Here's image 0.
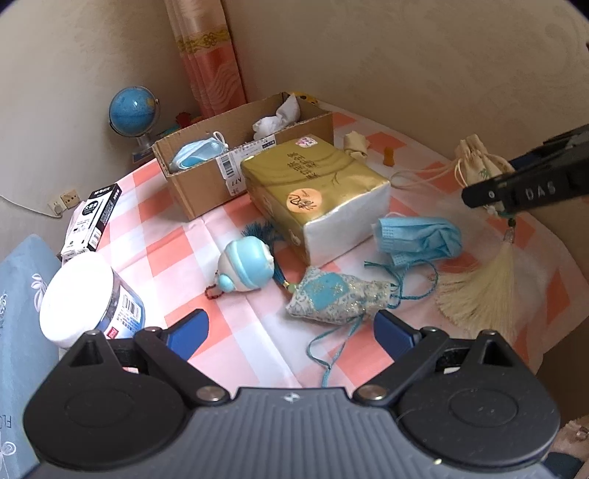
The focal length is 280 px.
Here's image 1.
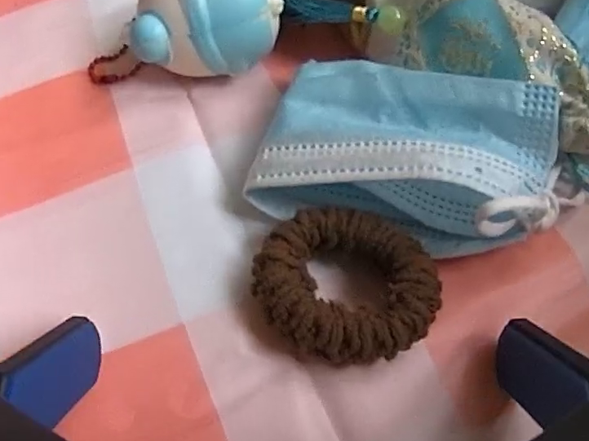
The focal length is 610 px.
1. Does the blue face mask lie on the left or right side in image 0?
Right
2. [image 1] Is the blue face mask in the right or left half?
Right
